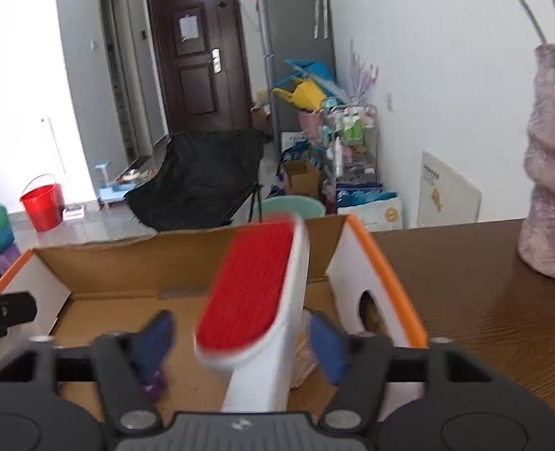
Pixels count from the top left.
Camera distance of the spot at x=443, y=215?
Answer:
43.6 inches.
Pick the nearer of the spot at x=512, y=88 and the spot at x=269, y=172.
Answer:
The spot at x=512, y=88.
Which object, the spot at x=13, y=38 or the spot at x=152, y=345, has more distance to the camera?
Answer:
The spot at x=13, y=38.
